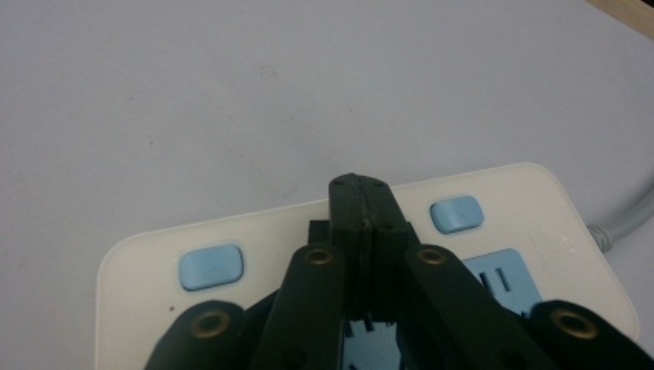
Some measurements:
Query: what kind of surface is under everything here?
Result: It's a plain, pale grey-white flat surface with a few faint smudges.
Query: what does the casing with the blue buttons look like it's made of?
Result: It looks like smooth, hard plastic.
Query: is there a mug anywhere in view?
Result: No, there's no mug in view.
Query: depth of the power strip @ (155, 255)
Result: The power strip @ (155, 255) sits about 100 mm away.
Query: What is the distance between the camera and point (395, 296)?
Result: 77 mm from the camera.
